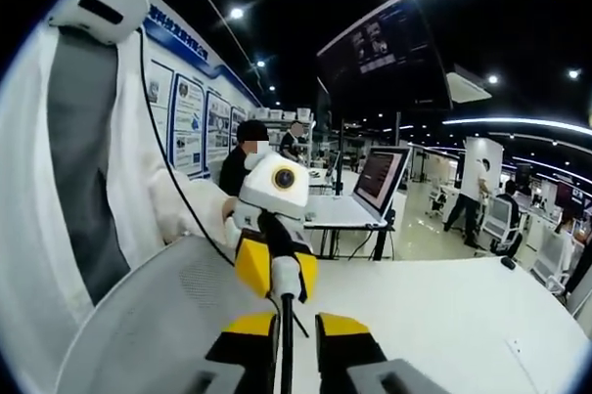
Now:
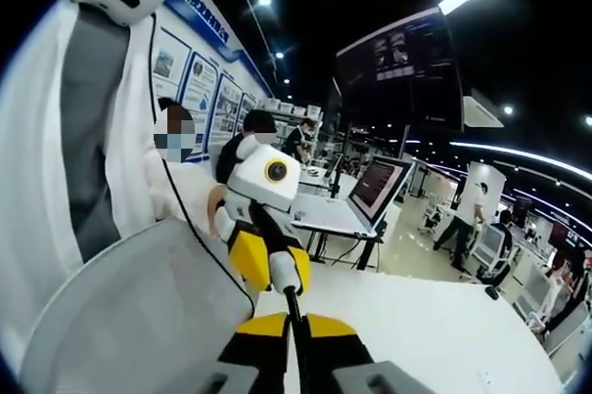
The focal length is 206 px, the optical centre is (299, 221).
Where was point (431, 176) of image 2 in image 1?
[429, 159]
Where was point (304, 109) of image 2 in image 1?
[294, 113]
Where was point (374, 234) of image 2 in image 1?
[384, 223]
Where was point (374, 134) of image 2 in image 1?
[367, 126]
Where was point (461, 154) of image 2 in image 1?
[455, 132]
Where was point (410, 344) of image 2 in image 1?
[435, 325]
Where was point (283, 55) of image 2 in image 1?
[264, 63]
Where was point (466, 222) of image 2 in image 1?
[471, 198]
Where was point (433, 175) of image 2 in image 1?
[432, 157]
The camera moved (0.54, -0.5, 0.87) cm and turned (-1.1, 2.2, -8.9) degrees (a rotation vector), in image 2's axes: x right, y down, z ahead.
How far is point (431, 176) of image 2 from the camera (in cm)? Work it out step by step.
Match in image 1: (429, 159)
Lens distortion: too large to triangulate
Depth by eye ≈ 468.5 cm
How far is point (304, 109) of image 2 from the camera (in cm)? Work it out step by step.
Match in image 1: (294, 113)
Lens distortion: too large to triangulate
Depth by eye ≈ 408.7 cm
